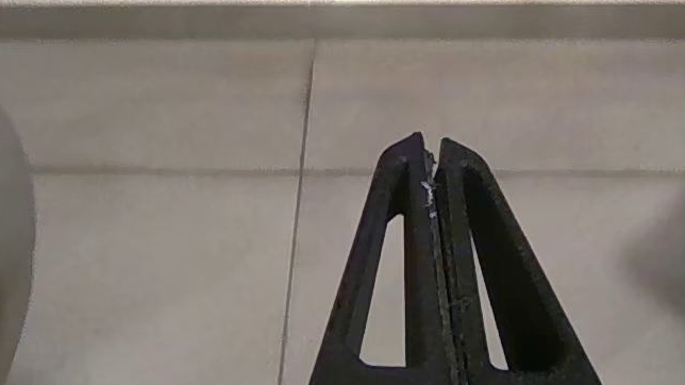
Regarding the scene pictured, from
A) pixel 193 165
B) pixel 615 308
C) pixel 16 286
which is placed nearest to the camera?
pixel 16 286

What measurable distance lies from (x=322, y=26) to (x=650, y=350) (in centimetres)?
63.6

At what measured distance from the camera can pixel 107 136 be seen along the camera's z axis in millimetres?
1012

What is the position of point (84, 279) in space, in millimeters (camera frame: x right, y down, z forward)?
(-328, 110, 903)

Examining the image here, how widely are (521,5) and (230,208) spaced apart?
1.649ft

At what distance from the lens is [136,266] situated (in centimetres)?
90.6

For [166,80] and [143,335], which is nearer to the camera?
[143,335]

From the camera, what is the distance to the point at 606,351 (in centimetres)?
79.6

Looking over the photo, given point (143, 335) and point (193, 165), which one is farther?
point (193, 165)

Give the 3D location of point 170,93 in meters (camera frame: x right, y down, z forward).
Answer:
(-0.253, -0.149, 1.045)

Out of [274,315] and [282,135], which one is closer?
[274,315]

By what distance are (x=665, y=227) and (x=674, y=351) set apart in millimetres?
164

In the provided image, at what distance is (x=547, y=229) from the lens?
883 millimetres

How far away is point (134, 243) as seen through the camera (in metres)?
0.922

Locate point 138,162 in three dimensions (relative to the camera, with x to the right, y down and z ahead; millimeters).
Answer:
(-283, -44, 987)

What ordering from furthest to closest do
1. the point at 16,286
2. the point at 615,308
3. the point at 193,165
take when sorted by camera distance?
the point at 193,165
the point at 615,308
the point at 16,286

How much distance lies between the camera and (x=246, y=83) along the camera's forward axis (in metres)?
1.043

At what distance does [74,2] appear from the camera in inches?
41.34

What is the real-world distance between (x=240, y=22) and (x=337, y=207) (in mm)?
340

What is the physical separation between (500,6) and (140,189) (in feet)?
1.864

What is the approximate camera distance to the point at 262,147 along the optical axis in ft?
3.225

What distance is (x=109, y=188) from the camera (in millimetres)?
968

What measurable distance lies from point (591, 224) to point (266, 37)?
0.555m
